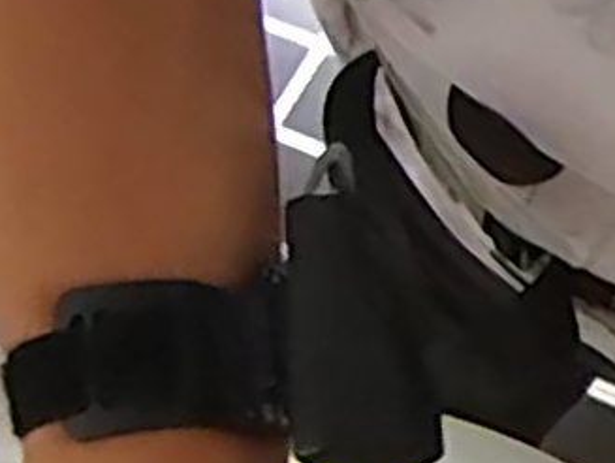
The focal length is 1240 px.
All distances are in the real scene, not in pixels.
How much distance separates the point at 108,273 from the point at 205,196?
3.3cm

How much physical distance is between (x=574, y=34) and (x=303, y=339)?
99 mm

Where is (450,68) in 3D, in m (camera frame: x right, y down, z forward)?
(0.034, -0.038, 0.293)

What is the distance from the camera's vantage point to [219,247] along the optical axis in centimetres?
30.9

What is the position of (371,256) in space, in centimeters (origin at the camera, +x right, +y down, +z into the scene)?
(1.7, 0.7, 32.3)

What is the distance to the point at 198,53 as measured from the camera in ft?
1.053

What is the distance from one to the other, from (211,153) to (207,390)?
62 mm

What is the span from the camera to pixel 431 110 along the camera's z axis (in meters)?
0.317

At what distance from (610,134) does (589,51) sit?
0.92 inches

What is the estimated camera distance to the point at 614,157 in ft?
0.926

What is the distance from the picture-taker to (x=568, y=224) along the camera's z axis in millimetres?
310

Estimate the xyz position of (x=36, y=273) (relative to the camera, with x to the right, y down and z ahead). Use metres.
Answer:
(-0.065, 0.010, 0.295)

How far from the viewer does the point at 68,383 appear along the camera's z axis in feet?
0.951

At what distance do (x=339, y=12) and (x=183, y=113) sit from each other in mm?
142

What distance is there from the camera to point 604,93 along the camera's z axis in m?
0.270

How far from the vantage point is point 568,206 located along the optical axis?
12.14 inches

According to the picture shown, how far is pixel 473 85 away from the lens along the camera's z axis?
0.964 feet

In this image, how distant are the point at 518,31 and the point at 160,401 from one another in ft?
0.382
